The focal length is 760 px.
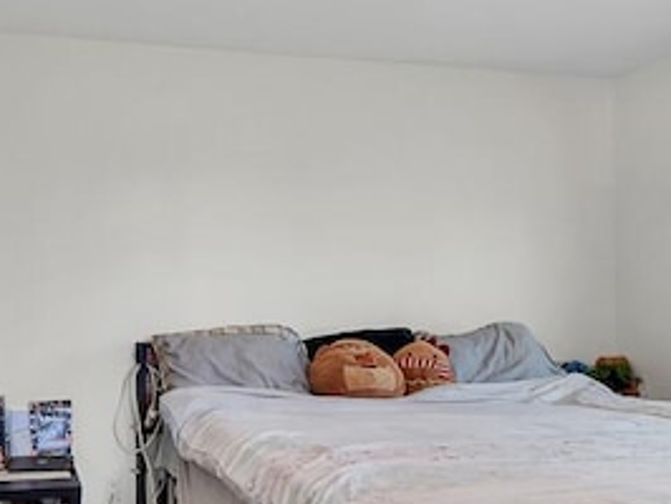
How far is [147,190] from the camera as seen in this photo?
356cm

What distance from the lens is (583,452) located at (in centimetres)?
198

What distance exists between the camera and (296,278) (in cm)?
382

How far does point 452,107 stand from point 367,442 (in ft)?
8.62

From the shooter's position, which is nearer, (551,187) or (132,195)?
(132,195)

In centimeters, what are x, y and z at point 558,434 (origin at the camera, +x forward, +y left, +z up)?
(228, -61, -53)

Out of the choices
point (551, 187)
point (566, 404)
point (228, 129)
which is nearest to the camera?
point (566, 404)

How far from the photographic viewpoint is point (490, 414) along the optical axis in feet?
8.92

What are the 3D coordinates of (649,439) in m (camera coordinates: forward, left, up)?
(2.22, -0.83, -0.52)

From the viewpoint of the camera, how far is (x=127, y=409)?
3.39 metres

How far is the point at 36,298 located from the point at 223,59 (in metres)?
1.48

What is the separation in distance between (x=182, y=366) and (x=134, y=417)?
1.54 feet

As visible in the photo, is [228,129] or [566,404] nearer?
[566,404]

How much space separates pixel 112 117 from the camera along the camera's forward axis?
139 inches

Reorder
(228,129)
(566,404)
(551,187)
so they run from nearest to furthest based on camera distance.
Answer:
(566,404) < (228,129) < (551,187)

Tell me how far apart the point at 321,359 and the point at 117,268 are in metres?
1.05

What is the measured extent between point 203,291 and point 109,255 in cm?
48

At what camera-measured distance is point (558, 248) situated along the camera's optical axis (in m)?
4.44

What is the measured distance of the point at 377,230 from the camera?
4033 millimetres

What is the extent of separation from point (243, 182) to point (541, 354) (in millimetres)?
1630

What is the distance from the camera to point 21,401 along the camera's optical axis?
321 cm

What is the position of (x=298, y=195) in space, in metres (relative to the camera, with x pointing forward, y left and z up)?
(3.88, 0.21, 0.27)

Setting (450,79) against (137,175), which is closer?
(137,175)
